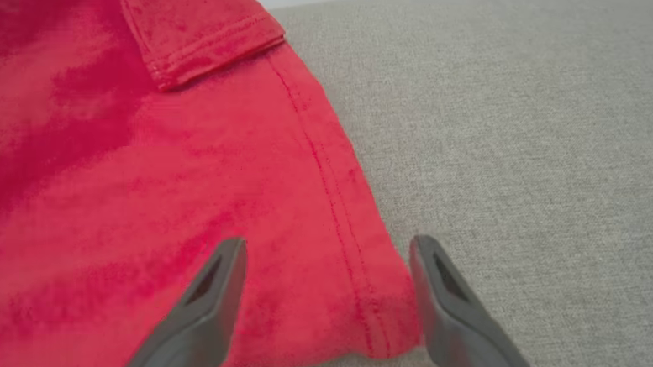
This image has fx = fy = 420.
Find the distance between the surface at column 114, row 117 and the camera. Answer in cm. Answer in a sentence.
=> The camera sees the surface at column 114, row 117 at a depth of 21.2 centimeters.
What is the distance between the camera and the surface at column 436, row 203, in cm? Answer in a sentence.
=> The surface at column 436, row 203 lies at roughly 16.4 centimeters from the camera.
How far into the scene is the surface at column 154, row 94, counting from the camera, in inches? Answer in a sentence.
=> Looking through the camera, the surface at column 154, row 94 is about 8.9 inches away.
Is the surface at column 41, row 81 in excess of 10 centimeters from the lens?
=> Yep.
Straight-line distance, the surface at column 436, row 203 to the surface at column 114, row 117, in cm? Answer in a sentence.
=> The vector from the surface at column 436, row 203 to the surface at column 114, row 117 has a length of 16.4 centimeters.
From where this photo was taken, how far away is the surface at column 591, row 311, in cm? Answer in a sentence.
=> Measured from the camera, the surface at column 591, row 311 is 12.8 centimeters away.
